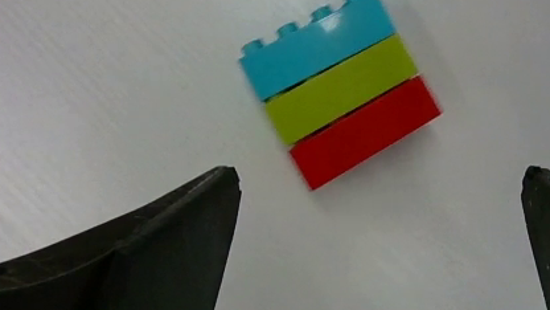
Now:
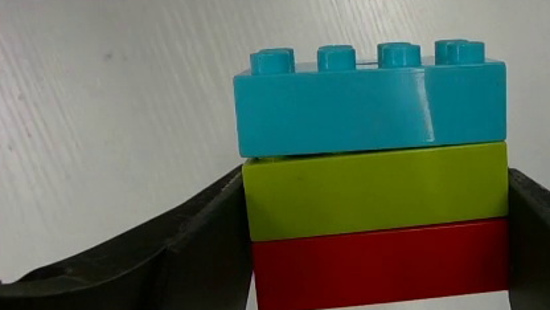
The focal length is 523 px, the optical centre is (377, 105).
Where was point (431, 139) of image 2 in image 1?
moved
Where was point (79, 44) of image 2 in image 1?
out of view
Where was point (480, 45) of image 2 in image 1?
moved
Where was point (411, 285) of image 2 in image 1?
moved
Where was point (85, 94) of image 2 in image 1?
out of view
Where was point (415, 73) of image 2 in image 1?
moved
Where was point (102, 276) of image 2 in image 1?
on the gripper
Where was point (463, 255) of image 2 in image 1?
moved
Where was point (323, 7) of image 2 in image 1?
out of view
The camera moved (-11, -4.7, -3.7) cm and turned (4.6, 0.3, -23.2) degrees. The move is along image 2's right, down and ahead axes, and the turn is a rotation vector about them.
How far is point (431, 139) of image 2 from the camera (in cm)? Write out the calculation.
In image 1: it moved, so can't triangulate
Depth by eye ≈ 12.2 cm
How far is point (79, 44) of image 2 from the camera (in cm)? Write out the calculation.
In image 1: out of view, so can't triangulate
Depth by eye ≈ 24.7 cm
